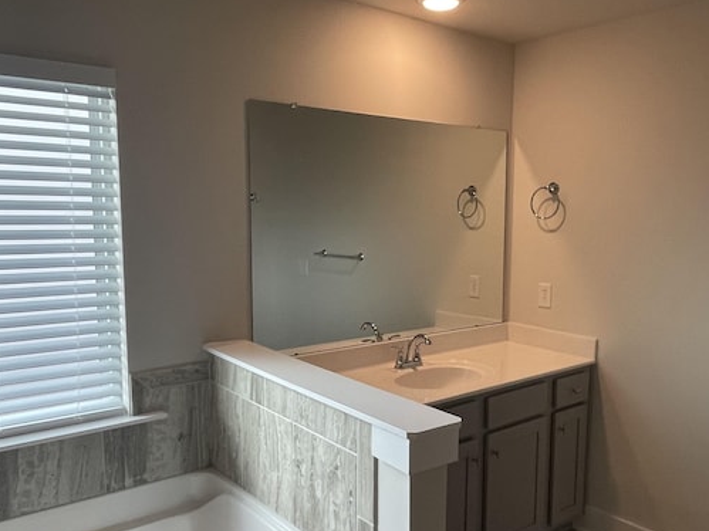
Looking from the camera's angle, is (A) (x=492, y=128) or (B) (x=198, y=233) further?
(A) (x=492, y=128)

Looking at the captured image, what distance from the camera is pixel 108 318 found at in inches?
83.9

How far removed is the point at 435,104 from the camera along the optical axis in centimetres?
291

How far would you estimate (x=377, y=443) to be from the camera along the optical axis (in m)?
1.58

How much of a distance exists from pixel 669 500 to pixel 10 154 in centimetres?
284

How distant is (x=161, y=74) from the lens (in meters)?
2.16

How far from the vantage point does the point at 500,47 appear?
3.11 meters

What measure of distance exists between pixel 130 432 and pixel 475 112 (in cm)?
211

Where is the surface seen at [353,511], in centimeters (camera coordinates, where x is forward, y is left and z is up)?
(169, 0, -68)

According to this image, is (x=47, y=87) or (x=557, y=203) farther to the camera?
(x=557, y=203)

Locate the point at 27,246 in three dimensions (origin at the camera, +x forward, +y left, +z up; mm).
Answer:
(1971, 1014, 59)

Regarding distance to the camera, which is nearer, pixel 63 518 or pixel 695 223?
pixel 63 518

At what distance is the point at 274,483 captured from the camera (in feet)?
6.63

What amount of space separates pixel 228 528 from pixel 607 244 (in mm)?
1991

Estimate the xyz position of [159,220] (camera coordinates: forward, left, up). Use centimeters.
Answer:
(219, 68, 15)

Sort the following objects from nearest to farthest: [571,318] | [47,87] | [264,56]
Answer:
1. [47,87]
2. [264,56]
3. [571,318]

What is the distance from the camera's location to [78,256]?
2.06 m

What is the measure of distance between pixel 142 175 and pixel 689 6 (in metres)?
2.21

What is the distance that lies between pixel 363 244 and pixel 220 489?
116 cm

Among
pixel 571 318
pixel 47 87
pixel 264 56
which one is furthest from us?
pixel 571 318

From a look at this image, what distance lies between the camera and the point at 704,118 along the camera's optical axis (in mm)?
2431

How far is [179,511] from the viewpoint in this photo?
222 centimetres

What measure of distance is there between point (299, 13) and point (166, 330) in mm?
1304
